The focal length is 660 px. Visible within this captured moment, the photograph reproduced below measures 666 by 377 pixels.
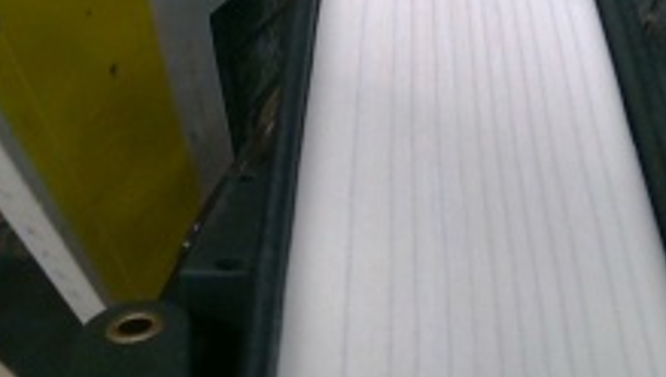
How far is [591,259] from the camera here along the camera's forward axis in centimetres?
7.2

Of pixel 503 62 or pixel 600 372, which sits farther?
pixel 503 62

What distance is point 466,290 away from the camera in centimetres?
7.1

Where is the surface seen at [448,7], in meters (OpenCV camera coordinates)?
(0.017, -0.026, 0.094)

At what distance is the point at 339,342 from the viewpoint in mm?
68

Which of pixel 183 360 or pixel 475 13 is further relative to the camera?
pixel 475 13

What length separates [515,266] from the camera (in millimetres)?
72

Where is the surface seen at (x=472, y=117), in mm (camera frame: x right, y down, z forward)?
(18, -9, 83)

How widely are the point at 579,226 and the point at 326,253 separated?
29 millimetres

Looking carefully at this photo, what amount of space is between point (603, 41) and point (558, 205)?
0.03 meters

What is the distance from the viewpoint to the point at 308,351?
0.07 metres

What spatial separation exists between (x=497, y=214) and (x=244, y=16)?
0.11 metres

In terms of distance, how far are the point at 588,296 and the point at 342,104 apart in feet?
0.12

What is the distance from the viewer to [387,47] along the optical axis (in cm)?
9.0

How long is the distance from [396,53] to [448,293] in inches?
1.39

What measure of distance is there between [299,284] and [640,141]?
0.04 metres

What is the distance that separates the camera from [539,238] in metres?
0.07

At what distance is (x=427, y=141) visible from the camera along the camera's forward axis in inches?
3.20

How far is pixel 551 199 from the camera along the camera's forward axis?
0.250ft

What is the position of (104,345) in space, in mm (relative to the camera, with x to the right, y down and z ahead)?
(-23, 16, 70)
